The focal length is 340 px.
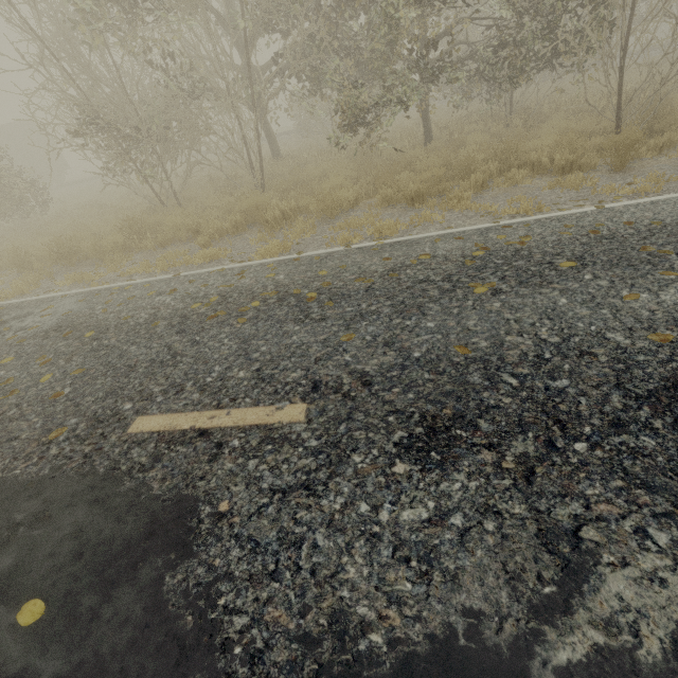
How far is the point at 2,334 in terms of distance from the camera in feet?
17.0

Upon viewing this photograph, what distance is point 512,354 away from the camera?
2.63 metres

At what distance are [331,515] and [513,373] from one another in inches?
63.4

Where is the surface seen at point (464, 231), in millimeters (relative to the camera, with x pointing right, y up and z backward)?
(1882, 1612, -5082)

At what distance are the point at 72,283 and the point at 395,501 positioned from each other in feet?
28.2

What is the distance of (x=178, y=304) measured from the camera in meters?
4.79

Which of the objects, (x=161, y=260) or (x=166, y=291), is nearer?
(x=166, y=291)

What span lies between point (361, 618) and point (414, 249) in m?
4.28

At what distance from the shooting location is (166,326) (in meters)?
4.23

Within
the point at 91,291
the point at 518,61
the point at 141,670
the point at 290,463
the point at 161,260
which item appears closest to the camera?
the point at 141,670

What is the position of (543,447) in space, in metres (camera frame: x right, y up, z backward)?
(1.19, -0.63, -1.97)

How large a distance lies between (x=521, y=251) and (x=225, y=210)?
8.18 m

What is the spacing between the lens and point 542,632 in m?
1.36

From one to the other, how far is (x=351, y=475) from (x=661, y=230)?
4.49 meters

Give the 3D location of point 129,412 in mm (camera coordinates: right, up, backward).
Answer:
(-1830, -644, -2965)

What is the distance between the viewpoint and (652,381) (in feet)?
7.14

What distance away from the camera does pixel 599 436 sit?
196 cm

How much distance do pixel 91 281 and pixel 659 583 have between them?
8.97m

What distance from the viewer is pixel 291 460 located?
2.24m

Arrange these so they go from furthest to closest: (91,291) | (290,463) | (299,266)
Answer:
1. (91,291)
2. (299,266)
3. (290,463)

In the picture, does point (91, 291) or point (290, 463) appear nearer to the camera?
point (290, 463)

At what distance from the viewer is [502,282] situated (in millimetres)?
3547

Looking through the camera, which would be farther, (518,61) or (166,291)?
(518,61)
